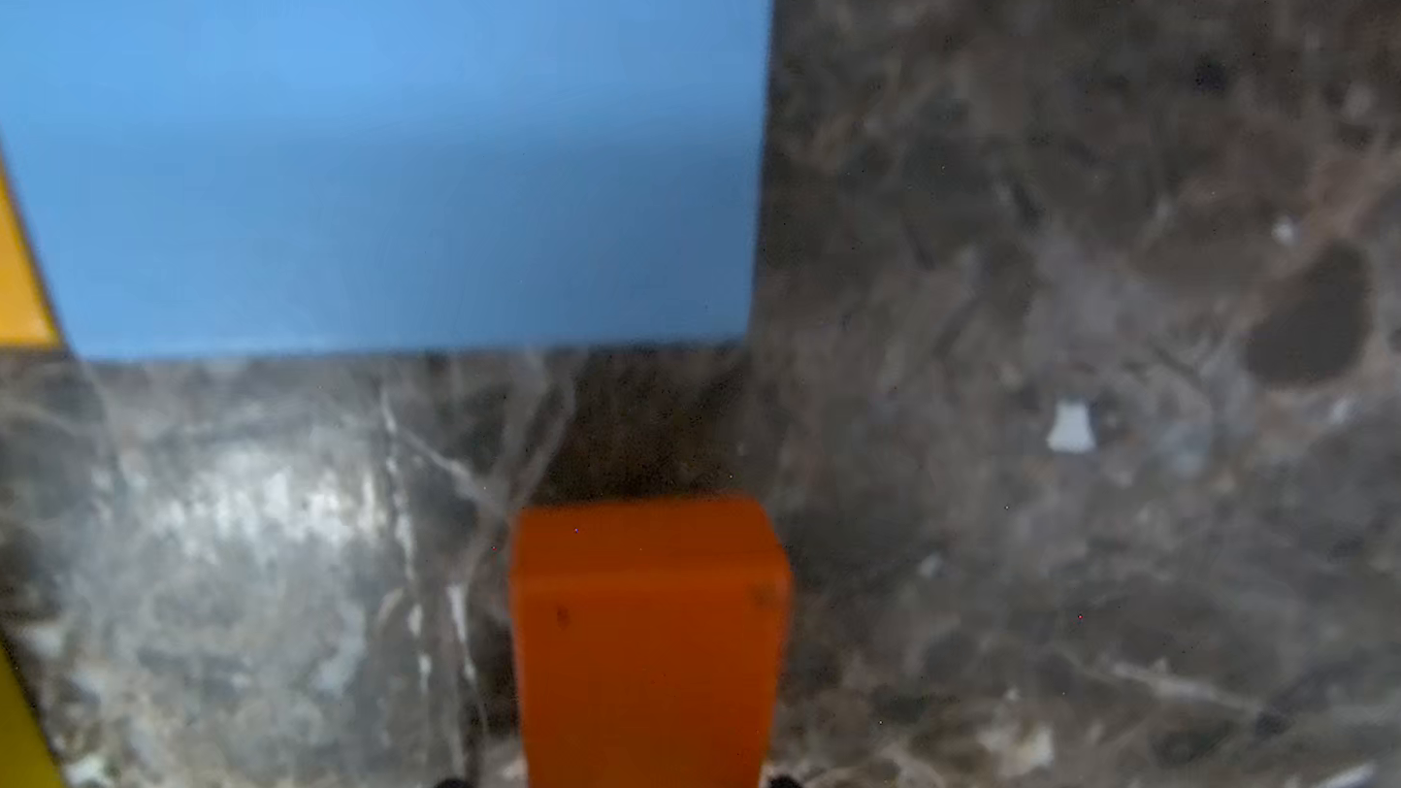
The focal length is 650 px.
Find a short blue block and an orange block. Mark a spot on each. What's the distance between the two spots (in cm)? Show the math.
Short blue block: at (324, 151), depth ≈ 5.3 cm
Orange block: at (641, 588), depth ≈ 6.9 cm
Offset in the image plane ≈ 4.5 cm
Depth offset = 6.9 - 5.3 = 1.6 cm
Distance = √(offset in the image plane² + depth offset²) = √(4.5² + 1.6²) = 4.8 cm
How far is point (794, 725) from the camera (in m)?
0.10
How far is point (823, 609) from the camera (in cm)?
9.1
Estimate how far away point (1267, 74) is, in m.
0.07
